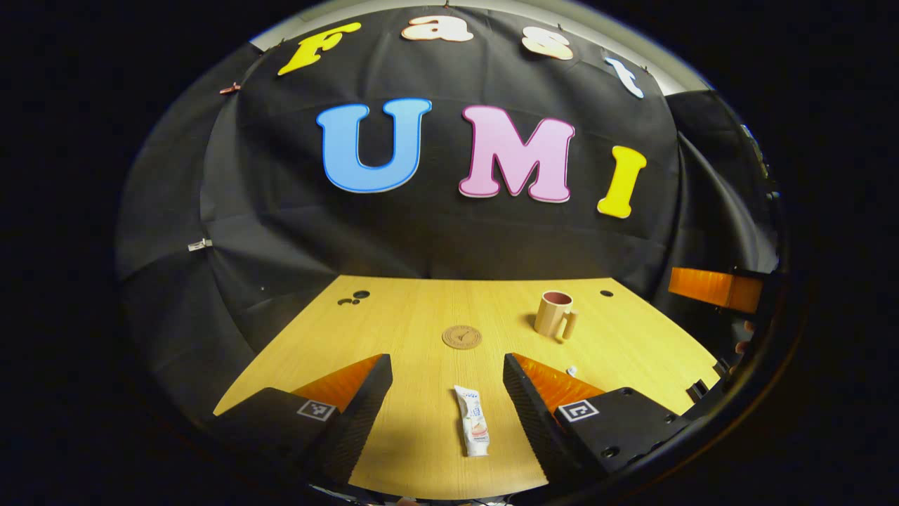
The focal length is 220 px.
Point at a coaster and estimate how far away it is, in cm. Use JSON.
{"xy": [461, 336], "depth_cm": 47.3}
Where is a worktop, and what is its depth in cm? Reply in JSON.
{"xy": [421, 308], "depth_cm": 58.1}
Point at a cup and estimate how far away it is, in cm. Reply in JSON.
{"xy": [554, 315], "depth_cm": 45.6}
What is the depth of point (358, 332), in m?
0.460
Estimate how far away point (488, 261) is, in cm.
73.5
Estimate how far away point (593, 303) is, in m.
0.606
